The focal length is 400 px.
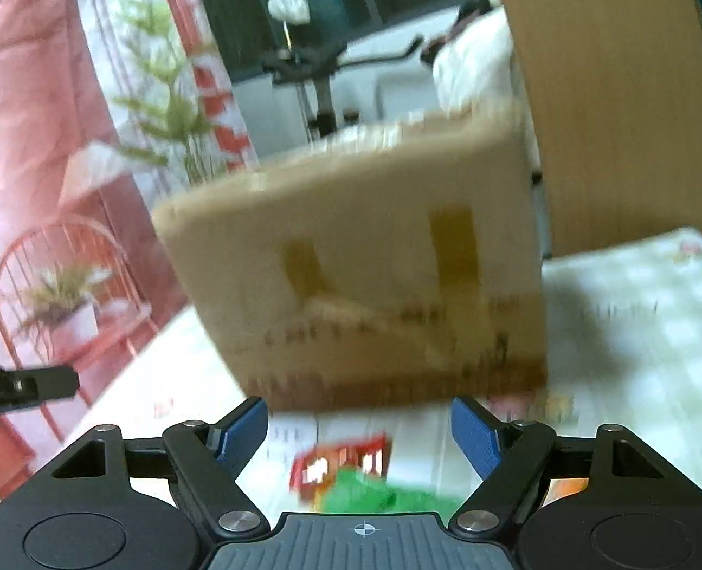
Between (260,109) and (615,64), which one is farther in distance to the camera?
(260,109)

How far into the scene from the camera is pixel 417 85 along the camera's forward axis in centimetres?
131.7

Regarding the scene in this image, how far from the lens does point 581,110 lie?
51.3 cm

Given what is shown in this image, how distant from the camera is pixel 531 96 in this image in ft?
1.83

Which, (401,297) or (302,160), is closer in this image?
(302,160)

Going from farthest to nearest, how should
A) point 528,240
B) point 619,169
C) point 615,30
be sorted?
point 619,169
point 615,30
point 528,240

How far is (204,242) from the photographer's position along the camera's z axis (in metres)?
0.31

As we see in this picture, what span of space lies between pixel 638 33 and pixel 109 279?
1239mm

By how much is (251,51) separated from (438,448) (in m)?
1.91

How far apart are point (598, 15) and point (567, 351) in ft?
1.60

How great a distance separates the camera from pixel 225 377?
489 mm

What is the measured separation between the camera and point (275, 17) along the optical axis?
5.050 feet

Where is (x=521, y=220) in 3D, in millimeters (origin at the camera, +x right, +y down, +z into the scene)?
(113, -44, 251)

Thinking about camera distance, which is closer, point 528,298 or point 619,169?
point 528,298

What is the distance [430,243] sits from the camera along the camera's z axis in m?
0.27

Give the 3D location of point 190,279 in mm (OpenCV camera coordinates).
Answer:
(-139, -6, 330)

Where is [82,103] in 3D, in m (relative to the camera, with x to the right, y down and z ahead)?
(-0.710, -0.488, 0.817)

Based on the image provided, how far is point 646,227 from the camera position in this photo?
52.9cm

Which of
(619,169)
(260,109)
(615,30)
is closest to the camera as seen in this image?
(615,30)

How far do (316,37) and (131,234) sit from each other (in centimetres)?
127.2

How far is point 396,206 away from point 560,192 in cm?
49.2

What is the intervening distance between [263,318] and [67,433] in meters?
0.95

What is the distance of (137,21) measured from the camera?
871 millimetres
